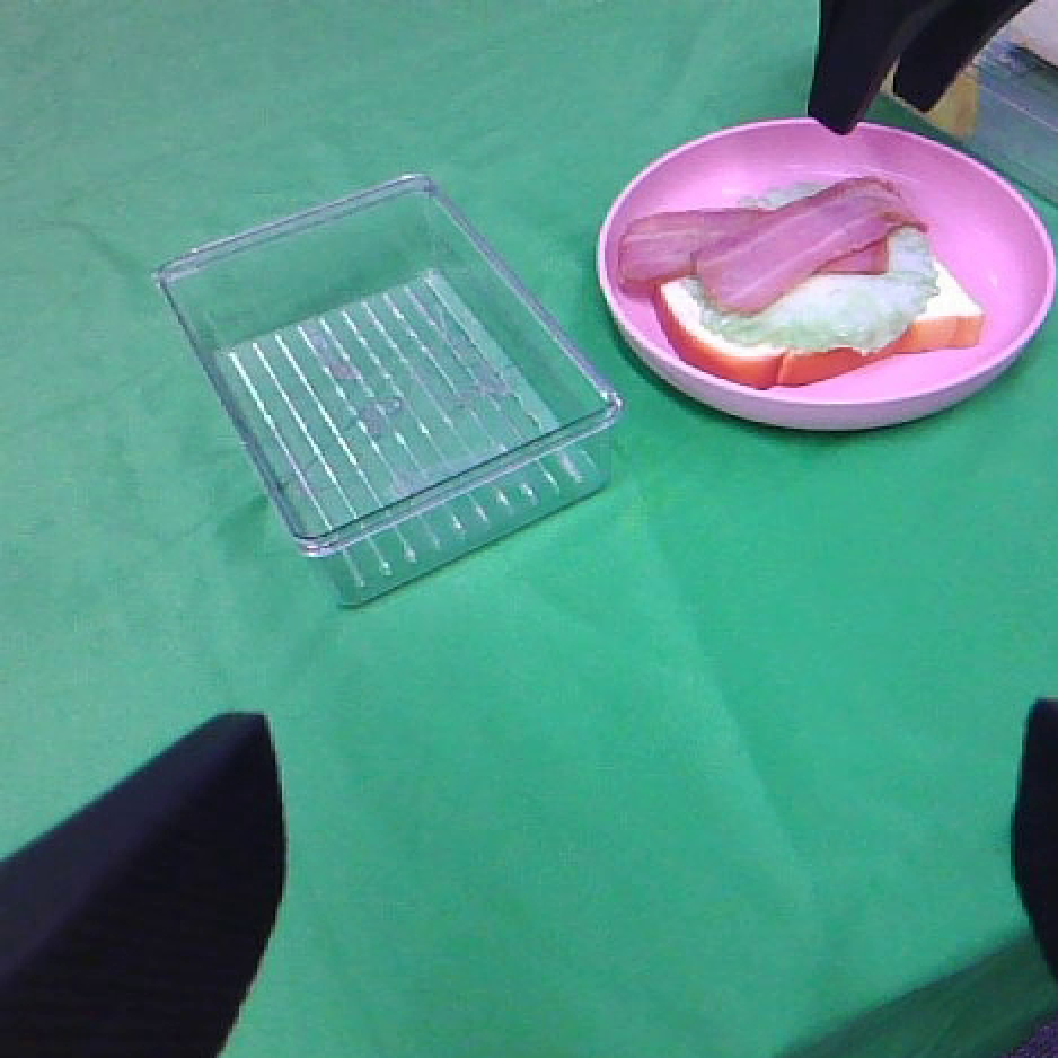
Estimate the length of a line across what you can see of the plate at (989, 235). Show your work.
True span ≈ 20.8 cm
Edges: (598, 272), (1054, 272)
Span in the image = 1054 - 598 = 456 px
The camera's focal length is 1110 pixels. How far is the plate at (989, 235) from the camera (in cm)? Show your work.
Depth = focal length · true span / span in the image = 1110 · 20.8 / 456 = 50.6 cm
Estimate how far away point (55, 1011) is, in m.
0.077
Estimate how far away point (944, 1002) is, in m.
0.353
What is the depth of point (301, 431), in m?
0.494
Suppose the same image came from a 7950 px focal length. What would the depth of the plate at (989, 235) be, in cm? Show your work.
Depth = focal length · true span / span in the image = 7950 · 20.8 / 456 = 362.6 cm
